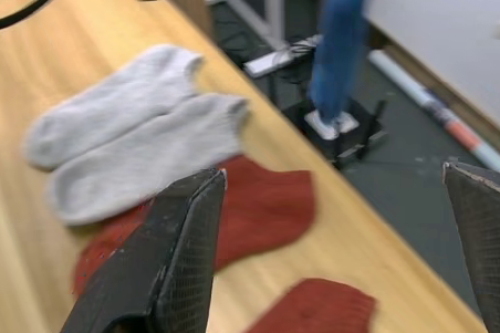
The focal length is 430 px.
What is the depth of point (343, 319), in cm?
30.0
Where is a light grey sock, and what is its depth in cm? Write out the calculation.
Pixel: (113, 178)
Edges: (53, 208), (246, 109)
Size in the image = √((246 - 53)² + (208 - 109)²) = 217 px
Actual size ≈ 18.7 cm
Distance from the camera = focal length · actual size / size in the image = 430 · 18.7 / 217 = 37.1 cm
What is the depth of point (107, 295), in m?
0.062
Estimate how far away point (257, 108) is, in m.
0.437
